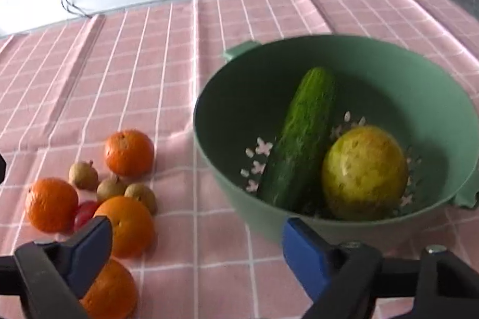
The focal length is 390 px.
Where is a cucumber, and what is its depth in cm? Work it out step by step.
Position in the image: (300, 137)
Opposite edges: (280, 130), (326, 147)
Size in pixels = √((326 - 280)² + (147 - 130)²) = 49 px
Actual size ≈ 3.5 cm
Depth = focal length · actual size / size in pixels = 390 · 3.5 / 49 = 27.9 cm
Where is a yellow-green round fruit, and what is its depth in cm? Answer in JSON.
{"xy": [364, 174], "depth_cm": 23.0}
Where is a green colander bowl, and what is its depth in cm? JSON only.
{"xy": [459, 103], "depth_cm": 23.5}
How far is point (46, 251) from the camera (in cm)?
9.1
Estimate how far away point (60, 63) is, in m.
0.539
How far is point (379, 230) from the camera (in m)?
0.177
